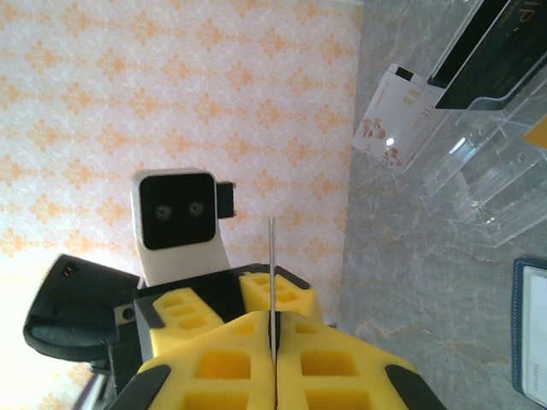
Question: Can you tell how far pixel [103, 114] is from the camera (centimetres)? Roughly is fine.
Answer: 64 centimetres from the camera.

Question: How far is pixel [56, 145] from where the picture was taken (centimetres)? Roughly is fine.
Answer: It's 63 centimetres away.

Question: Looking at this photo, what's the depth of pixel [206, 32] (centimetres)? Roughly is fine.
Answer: Approximately 65 centimetres.

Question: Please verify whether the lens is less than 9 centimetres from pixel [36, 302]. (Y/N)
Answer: N

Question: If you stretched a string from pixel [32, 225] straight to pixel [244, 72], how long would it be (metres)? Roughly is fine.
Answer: Approximately 0.51 metres.

